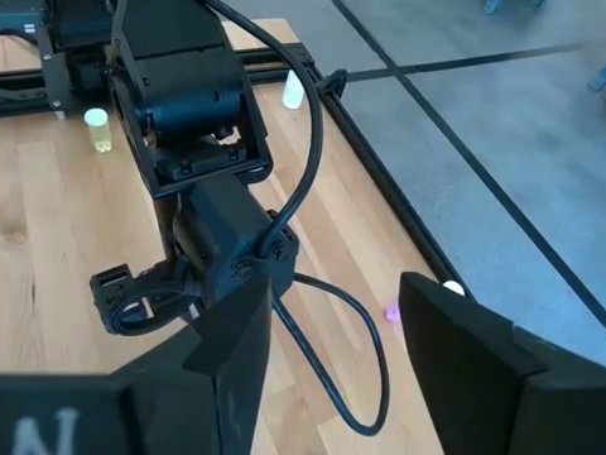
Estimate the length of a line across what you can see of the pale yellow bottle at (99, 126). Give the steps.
True span ≈ 6.4 cm
Edge pixels: (93, 109), (108, 151)
Apparent span = sqrt((108 - 93)^2 + (151 - 109)^2) = 45 px
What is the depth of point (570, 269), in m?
1.78
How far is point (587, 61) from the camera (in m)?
2.96
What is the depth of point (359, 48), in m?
2.46
